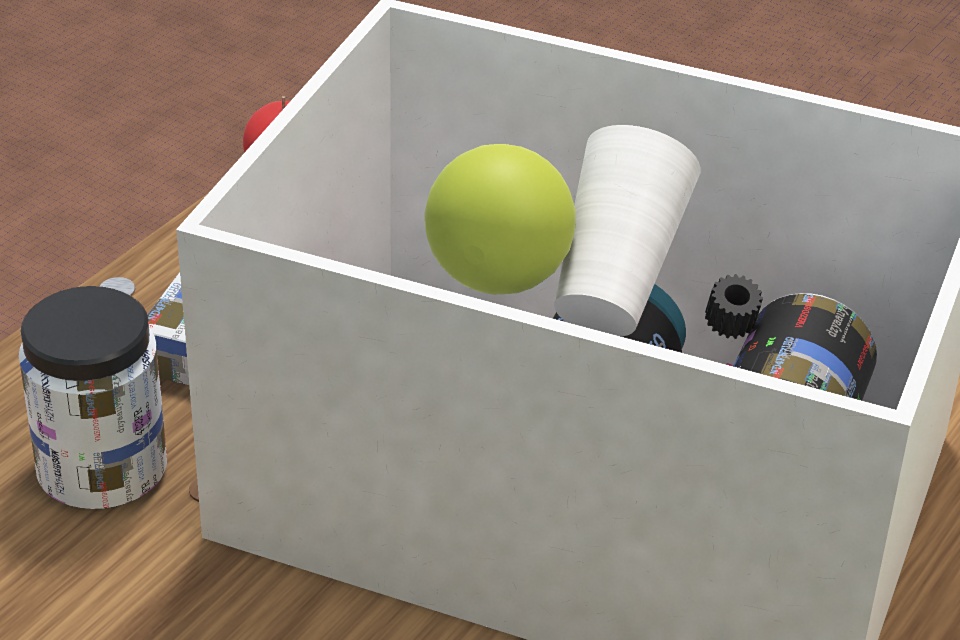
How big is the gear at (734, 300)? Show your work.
Real size ≈ 3.5 cm
Edge pixels: (725, 335), (742, 276)
Size in the image = √((742 - 725)² + (335 - 276)²) = 61 px
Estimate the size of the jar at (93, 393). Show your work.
Real size ≈ 12.9 cm
Edge pixels: (77, 287), (110, 506)
Size in the image = √((110 - 77)² + (506 - 287)²) = 221 px
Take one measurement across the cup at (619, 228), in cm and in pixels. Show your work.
Real size ≈ 5.3 cm
Edge pixels: (576, 217), (671, 242)
Size in the image = √((671 - 576)² + (242 - 217)²) = 98 px
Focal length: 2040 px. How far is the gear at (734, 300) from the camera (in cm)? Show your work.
Depth = focal length × real size / size in the image = 2040 × 3.5 / 61 = 117.0 cm
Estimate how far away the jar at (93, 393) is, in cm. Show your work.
Depth = focal length × real size / size in the image = 2040 × 12.9 / 221 = 119.1 cm
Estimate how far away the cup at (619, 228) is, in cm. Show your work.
Depth = focal length × real size / size in the image = 2040 × 5.3 / 98 = 110.3 cm
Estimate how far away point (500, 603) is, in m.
1.114
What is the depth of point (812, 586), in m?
1.019
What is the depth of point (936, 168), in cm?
114.6
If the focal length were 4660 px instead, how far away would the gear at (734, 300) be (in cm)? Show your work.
Depth = focal length × real size / size in the image = 4660 × 3.5 / 61 = 267.4 cm
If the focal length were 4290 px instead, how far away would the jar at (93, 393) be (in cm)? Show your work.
Depth = focal length × real size / size in the image = 4290 × 12.9 / 221 = 250.4 cm
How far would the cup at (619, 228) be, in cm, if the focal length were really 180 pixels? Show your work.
Depth = focal length × real size / size in the image = 180 × 5.3 / 98 = 9.7 cm
